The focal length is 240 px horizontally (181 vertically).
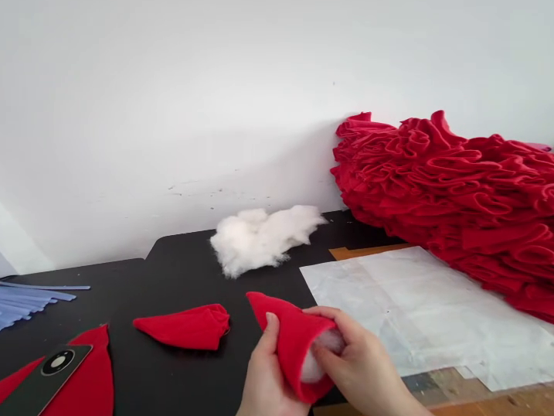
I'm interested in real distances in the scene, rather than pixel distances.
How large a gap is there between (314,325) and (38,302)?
0.640 meters

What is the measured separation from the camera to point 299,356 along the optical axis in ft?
0.832

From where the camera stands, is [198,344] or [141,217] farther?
[141,217]

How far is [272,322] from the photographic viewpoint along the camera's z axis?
29.4cm

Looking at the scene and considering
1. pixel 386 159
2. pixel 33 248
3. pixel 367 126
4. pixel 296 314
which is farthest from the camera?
pixel 33 248

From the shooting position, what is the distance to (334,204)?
2.610 ft

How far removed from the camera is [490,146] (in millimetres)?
473

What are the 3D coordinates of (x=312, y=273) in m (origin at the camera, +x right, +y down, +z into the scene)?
(0.071, 0.180, 0.540)

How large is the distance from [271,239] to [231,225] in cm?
10.4

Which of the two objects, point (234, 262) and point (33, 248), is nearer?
point (234, 262)

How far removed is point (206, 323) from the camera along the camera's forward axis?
15.90 inches

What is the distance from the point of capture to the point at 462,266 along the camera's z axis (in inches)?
19.08

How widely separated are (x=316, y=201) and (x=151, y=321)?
576 mm

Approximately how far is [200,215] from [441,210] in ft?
1.969

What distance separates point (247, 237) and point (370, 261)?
27.0 cm

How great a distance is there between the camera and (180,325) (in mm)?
406

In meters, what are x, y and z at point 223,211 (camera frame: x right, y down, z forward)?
(-0.171, 0.014, 0.760)

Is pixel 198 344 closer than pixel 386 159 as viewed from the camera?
Yes

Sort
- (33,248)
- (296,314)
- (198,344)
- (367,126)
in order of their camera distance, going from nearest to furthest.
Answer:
1. (296,314)
2. (198,344)
3. (367,126)
4. (33,248)

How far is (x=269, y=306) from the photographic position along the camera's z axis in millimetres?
324

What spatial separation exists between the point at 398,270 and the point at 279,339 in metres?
0.343

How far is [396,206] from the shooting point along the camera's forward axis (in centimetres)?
52.9

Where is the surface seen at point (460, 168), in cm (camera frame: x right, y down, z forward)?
(28.4, -8.4, 41.2)
